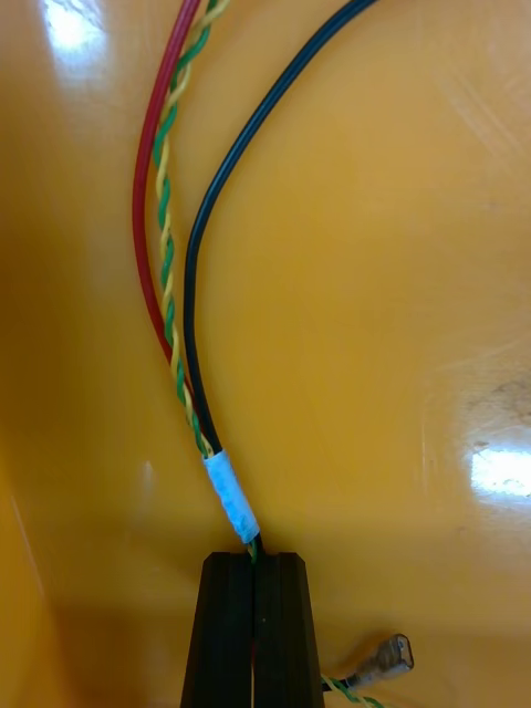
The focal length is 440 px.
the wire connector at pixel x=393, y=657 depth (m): 0.103
